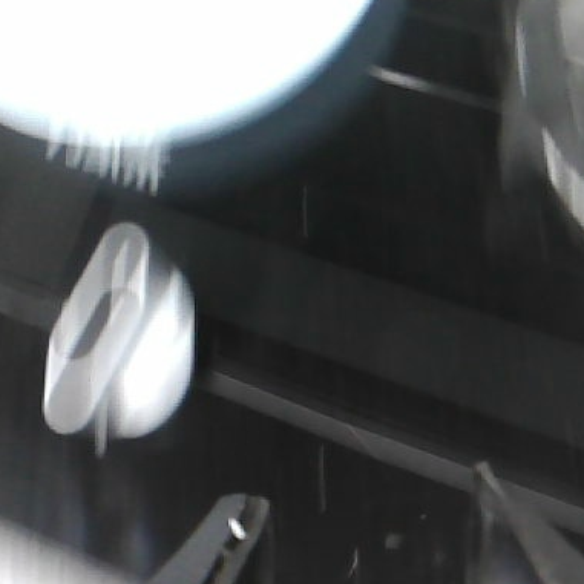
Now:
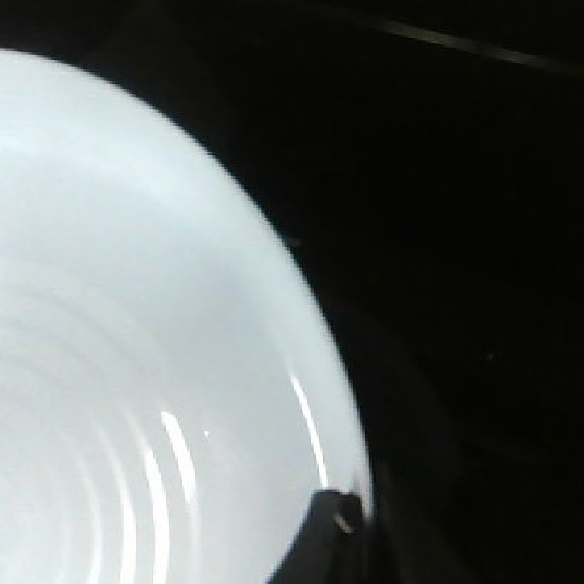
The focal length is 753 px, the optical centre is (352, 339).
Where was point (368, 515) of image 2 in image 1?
on the gripper
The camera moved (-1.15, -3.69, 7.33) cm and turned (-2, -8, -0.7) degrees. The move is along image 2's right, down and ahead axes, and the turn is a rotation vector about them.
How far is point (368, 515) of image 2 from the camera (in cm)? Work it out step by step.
Match in image 1: it moves with the camera, so can't triangulate
Depth by eye ≈ 10.3 cm
